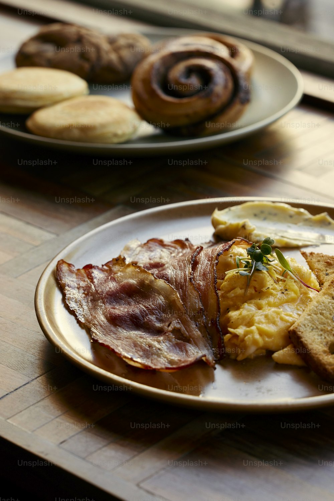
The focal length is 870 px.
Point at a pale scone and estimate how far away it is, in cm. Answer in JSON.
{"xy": [87, 121], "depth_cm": 82.5}
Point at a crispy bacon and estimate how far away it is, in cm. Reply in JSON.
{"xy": [133, 315], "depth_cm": 57.2}
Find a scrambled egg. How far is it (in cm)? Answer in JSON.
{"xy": [260, 308], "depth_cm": 57.0}
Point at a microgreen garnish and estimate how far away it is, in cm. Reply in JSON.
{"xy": [265, 263], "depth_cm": 58.8}
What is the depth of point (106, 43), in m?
1.02
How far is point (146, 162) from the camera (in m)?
0.88
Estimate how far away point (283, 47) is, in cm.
117.4
